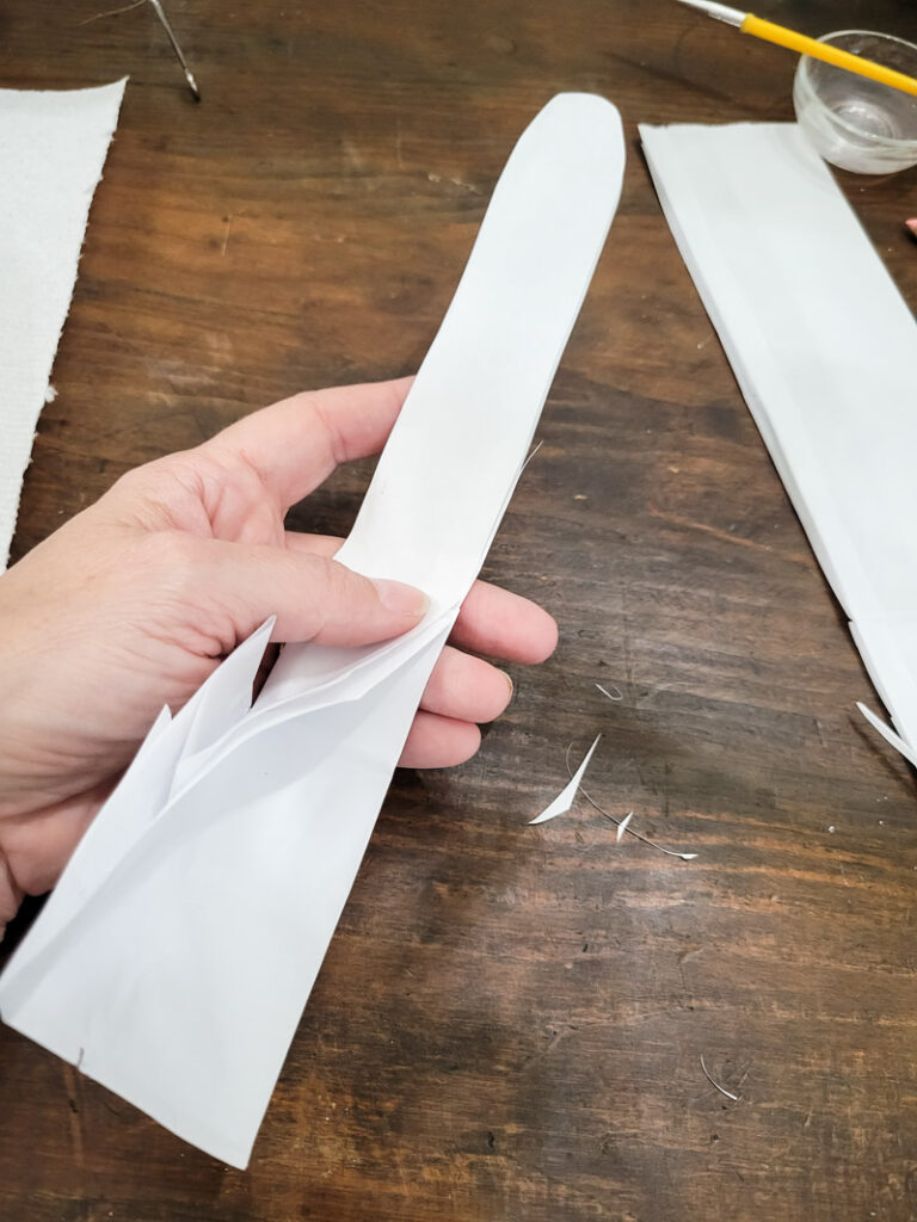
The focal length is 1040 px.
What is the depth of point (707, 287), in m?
0.395
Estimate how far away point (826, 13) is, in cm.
46.8
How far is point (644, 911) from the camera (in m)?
0.303
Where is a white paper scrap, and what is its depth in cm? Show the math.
Location: (566, 791)
Edge pixels: (529, 825), (601, 734)
Span in pixels = √((601 - 529)² + (825 - 734)²) = 116 px
True span ≈ 3.5 cm
Depth = focal length · true span / span in pixels = 1040 · 3.5 / 116 = 31.4 cm
